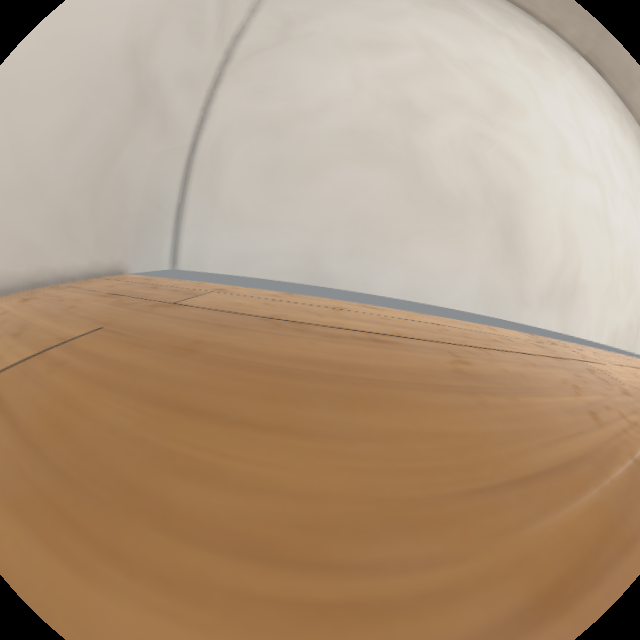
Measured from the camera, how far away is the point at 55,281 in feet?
0.942

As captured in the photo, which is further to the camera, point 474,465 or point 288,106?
point 288,106

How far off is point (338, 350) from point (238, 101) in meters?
0.972

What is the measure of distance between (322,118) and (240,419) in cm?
90.3

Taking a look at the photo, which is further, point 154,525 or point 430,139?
point 430,139

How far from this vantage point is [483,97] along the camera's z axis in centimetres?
56.4

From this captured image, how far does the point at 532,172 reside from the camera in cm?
63.1

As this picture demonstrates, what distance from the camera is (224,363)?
0.156 meters

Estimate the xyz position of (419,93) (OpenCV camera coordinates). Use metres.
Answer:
(0.373, -0.850, 0.591)

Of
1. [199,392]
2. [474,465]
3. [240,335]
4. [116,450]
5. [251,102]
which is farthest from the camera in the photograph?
[251,102]

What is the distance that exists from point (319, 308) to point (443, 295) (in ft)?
1.850

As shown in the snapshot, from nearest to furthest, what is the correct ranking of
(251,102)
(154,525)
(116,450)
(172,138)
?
(154,525)
(116,450)
(172,138)
(251,102)

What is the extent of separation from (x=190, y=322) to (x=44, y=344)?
15.0 centimetres

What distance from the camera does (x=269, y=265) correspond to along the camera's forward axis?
759 mm

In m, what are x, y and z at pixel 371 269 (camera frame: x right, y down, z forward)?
(0.163, -0.159, 0.756)

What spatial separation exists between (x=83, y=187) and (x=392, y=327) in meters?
0.681

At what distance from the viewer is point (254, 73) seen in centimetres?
58.1

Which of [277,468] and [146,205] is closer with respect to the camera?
[277,468]

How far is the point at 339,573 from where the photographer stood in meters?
0.040

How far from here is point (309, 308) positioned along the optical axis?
1.273 ft

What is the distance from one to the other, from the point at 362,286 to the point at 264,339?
595 mm

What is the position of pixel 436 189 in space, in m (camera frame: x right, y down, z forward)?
(0.393, -0.440, 0.686)

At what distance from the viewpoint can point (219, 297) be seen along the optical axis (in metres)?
0.374
